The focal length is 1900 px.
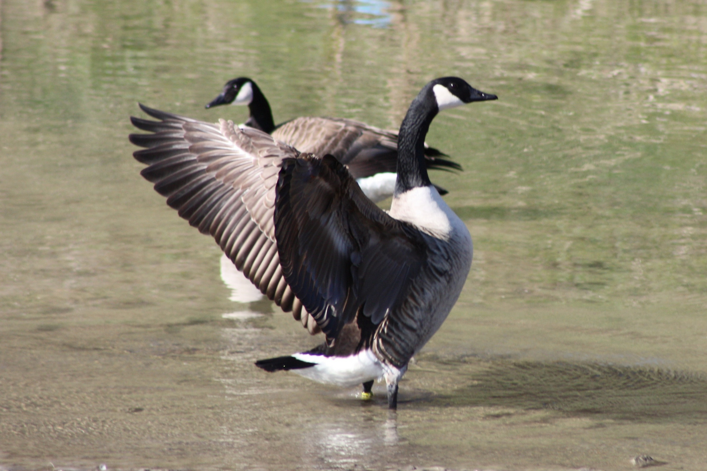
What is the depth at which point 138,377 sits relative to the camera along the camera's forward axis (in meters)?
9.29

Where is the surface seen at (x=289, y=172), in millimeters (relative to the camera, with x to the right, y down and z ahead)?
(-244, -239, 7227)

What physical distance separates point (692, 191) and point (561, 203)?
4.44 feet

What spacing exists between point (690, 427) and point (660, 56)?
21.1m

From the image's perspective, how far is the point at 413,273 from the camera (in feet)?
28.0

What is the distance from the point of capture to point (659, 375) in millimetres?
9508

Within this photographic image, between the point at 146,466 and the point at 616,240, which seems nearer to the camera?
the point at 146,466

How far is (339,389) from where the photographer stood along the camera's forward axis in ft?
31.1

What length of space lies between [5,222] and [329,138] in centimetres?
255

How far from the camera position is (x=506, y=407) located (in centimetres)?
871

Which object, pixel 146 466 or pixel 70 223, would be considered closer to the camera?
pixel 146 466

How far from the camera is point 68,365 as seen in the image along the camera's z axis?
955cm

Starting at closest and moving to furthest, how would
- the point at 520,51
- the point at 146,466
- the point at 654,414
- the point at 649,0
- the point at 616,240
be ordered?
the point at 146,466
the point at 654,414
the point at 616,240
the point at 520,51
the point at 649,0

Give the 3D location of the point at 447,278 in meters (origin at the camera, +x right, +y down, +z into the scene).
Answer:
(0.43, 0.19, 8.61)

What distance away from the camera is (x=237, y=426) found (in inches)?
319

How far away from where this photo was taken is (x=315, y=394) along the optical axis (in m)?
9.16

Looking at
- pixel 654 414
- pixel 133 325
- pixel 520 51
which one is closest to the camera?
pixel 654 414

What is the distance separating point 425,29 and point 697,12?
616 centimetres

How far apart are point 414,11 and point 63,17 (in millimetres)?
6984

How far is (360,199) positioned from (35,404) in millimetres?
1857

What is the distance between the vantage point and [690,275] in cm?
1255

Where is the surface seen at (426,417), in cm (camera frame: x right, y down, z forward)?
(33, 82, 852)
